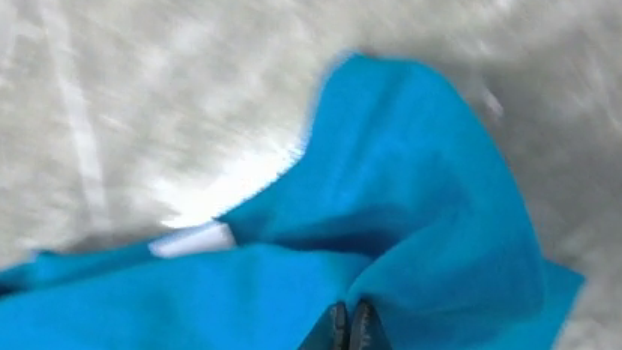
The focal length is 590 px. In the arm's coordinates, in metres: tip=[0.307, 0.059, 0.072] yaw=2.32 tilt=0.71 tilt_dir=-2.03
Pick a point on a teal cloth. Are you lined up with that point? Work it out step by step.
Teal cloth: at (398, 212)
Spot straight below the gripper: (375, 298)
Offset right in the image: about 0.000 m
Offset up in the image: about 0.021 m
Image right, in the arm's axes = (cos(yaw), sin(yaw)) = (cos(2.32), sin(2.32)) = (-0.681, 0.732)
Image up, in the arm's axes = (-sin(yaw), cos(yaw)) = (-0.732, -0.681)
Move = offset right * image right + offset up * image up = 0.000 * (-0.681, 0.732) + 0.021 * (-0.732, -0.681) = (-0.015, -0.014) m
Target = tip + move = (0.307, 0.059) + (-0.015, -0.014) = (0.292, 0.045) m
Length of the move = sqrt((-0.015)^2 + (-0.014)^2) = 0.021 m
Lined up (within 0.02 m)? 0.021 >= 0.02, so no
